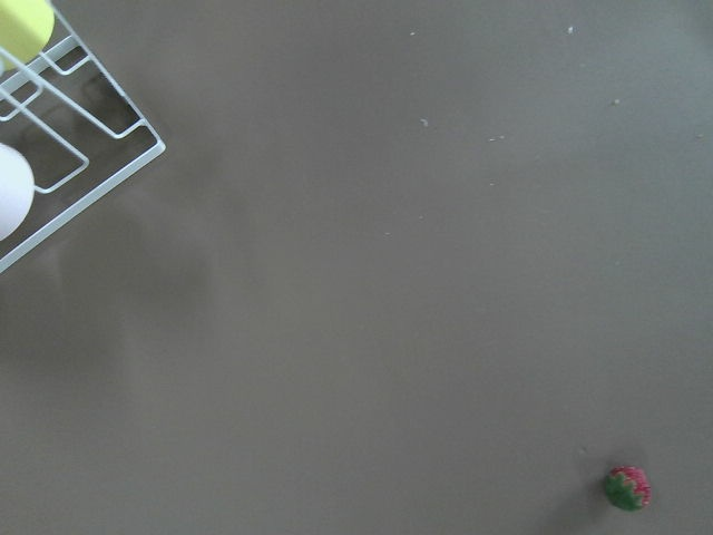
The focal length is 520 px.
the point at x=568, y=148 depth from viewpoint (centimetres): 45.6
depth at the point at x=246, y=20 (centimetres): 46.5
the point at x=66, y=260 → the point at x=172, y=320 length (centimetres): 10.1
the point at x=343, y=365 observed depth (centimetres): 41.4
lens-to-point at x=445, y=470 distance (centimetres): 40.2
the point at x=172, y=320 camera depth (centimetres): 41.4
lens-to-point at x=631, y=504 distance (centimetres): 37.9
